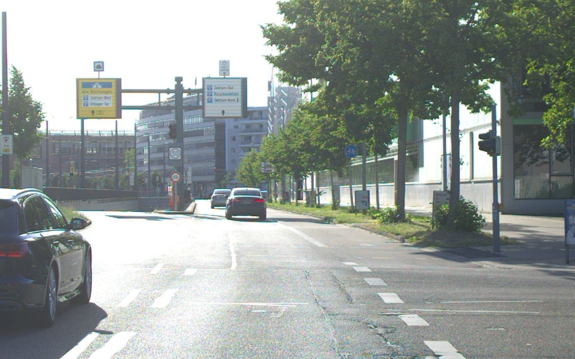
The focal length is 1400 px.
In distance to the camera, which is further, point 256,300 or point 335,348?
point 256,300

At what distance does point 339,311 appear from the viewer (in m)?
16.7

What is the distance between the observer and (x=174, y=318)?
51.2 ft

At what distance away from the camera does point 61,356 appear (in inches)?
471

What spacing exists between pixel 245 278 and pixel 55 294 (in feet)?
29.5

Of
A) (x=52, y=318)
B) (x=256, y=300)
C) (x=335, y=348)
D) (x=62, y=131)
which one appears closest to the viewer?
(x=335, y=348)

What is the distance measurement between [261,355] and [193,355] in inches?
23.4

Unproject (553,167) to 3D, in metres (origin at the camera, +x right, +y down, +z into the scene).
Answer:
(11.81, -0.53, 62.49)

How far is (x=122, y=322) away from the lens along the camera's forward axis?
1507 centimetres

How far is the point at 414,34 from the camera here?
40.5 meters

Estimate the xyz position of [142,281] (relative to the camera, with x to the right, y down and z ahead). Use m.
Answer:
(-2.20, 1.54, 21.16)

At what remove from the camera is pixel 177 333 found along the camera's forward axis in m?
14.0

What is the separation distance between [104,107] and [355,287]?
60.0 m

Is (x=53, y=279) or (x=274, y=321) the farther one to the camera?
(x=274, y=321)

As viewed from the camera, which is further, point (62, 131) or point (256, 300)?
point (62, 131)

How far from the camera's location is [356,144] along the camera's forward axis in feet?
207

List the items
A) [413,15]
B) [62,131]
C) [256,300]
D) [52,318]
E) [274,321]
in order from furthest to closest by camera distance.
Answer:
1. [62,131]
2. [413,15]
3. [256,300]
4. [274,321]
5. [52,318]

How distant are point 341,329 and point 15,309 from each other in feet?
11.8

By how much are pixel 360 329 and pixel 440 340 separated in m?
1.28

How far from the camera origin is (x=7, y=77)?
58613 mm

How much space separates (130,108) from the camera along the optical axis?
78912 millimetres

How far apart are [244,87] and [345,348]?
6708 centimetres

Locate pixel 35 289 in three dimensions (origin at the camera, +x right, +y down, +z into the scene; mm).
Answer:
(-2357, 1016, 13015)
